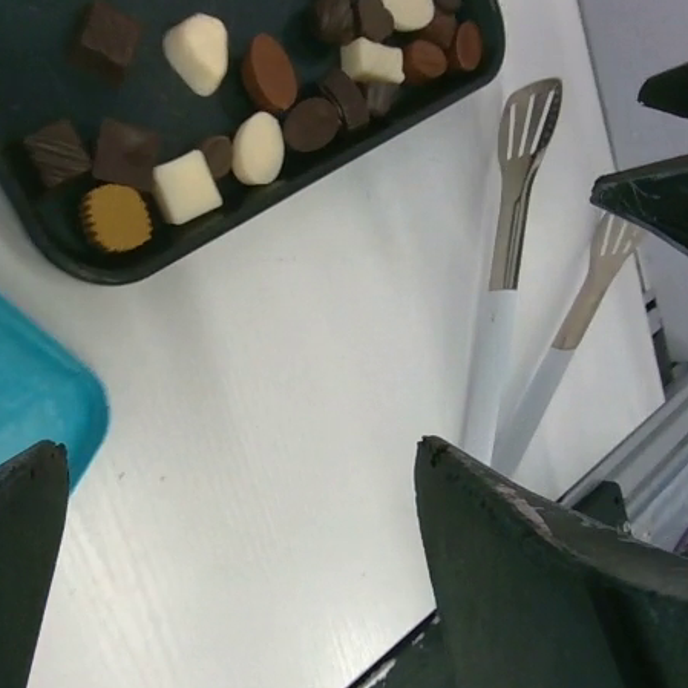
> How wide does the hand have to open to take the chocolate near <54, 146>? Report lengths in cm. Round it. Format: JSON
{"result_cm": 2}
> Estimate the distance that separates the chocolate near <54, 146> and the small brown square near <109, 34>. Report lengths in cm. Round it. Format: JSON
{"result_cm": 6}
